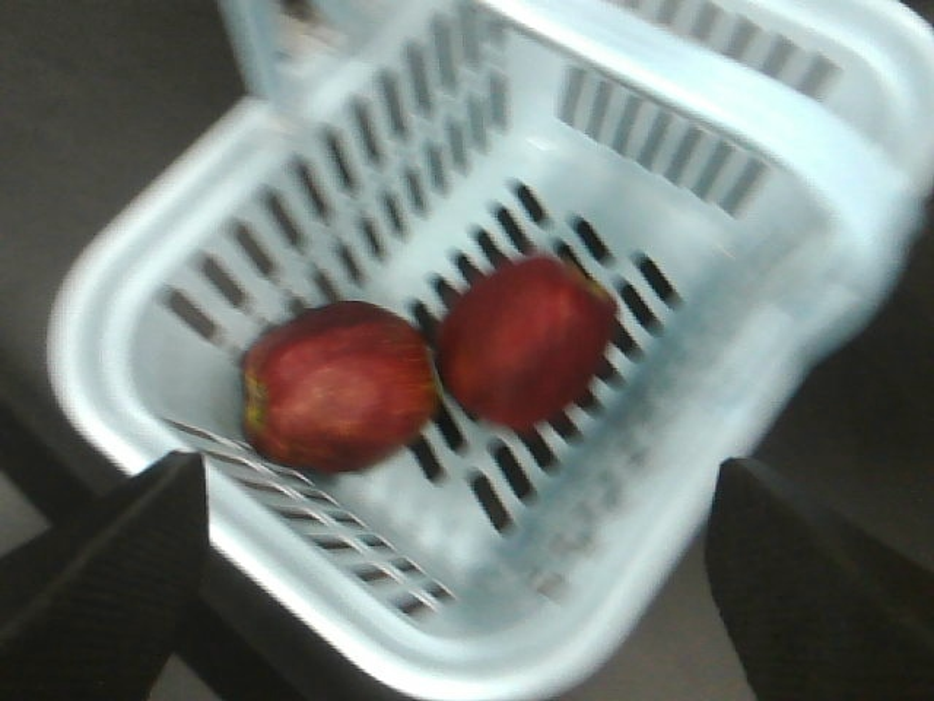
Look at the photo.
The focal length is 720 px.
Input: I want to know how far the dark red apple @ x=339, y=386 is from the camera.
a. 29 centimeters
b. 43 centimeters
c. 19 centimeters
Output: a
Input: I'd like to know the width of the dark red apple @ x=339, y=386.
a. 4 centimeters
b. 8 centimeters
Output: b
